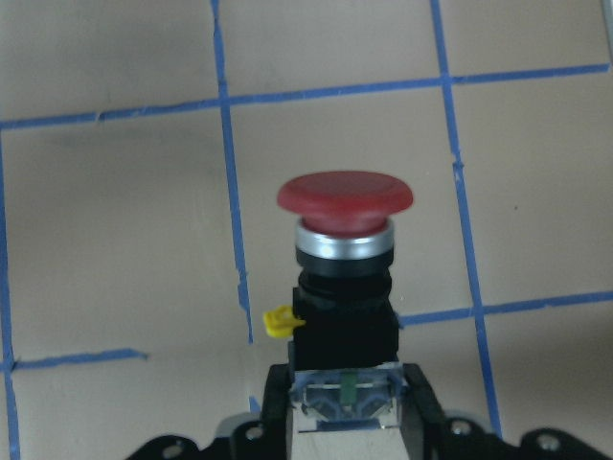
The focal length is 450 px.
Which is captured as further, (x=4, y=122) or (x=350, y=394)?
(x=4, y=122)

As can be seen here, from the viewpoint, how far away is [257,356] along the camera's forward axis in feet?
1.484

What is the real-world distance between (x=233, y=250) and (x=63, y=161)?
0.198m

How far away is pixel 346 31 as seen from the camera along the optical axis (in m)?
0.479

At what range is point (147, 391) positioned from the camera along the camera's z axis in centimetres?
44.4

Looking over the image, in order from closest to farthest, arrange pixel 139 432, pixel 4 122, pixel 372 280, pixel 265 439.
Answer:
1. pixel 265 439
2. pixel 372 280
3. pixel 139 432
4. pixel 4 122

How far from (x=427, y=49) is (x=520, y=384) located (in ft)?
1.201

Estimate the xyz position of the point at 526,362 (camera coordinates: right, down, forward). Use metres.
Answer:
(0.220, 0.137, 0.463)

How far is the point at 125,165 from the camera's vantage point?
46.3 cm

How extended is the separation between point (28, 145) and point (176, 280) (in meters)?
0.208

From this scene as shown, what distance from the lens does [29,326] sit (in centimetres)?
44.8

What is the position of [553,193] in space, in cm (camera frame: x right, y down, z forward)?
(25.5, -4.0, 47.7)

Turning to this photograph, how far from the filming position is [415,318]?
18.19 inches

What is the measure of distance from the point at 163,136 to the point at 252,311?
8.02 inches

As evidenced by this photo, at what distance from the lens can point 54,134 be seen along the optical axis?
46.2cm

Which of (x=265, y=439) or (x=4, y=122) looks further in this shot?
(x=4, y=122)

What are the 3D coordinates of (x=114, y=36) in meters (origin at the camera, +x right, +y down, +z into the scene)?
(-0.210, -0.204, 0.470)

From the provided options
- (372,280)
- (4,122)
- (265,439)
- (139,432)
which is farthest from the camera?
(4,122)

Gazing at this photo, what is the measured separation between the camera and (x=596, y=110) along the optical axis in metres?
0.484

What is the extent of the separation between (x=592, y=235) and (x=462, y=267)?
5.74 inches

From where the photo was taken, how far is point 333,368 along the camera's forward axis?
0.141 meters

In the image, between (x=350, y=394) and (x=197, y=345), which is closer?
(x=350, y=394)

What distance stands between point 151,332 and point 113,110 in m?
0.232
